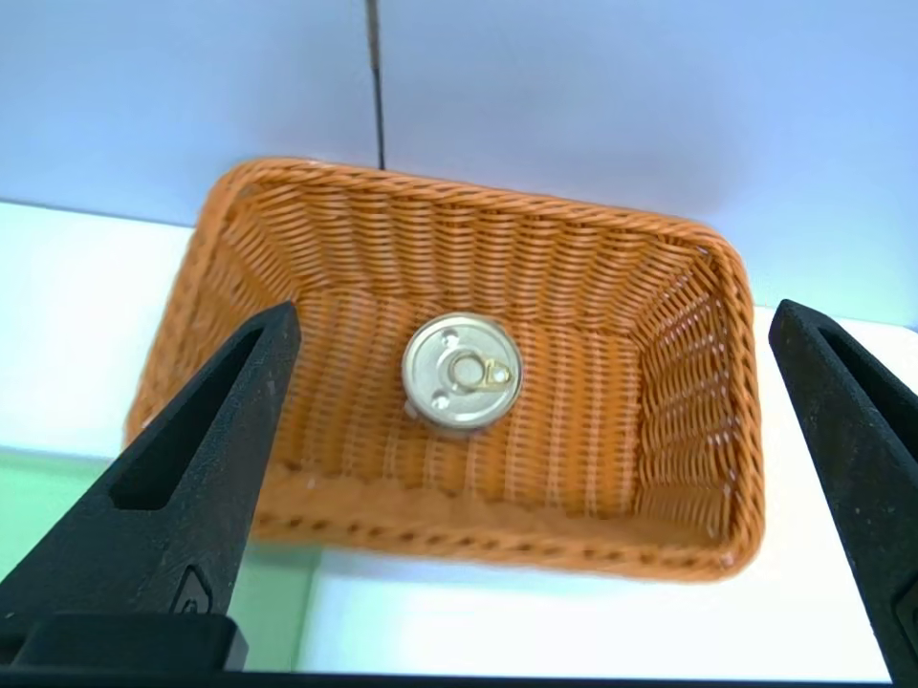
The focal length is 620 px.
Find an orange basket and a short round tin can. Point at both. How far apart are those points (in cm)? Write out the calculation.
Orange basket: at (608, 481), depth: about 36.3 cm
Short round tin can: at (463, 354), depth: about 34.9 cm
Difference in the image plane: about 11.3 cm
Depth difference = 36.3 - 34.9 = 1.4 cm
Straight-line distance = sqrt(difference in the image plane^2 + depth difference^2) = sqrt(11.3^2 + 1.4^2) = 11.4 cm
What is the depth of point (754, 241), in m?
0.374
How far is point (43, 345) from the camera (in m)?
0.376
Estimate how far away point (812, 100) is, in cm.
27.7
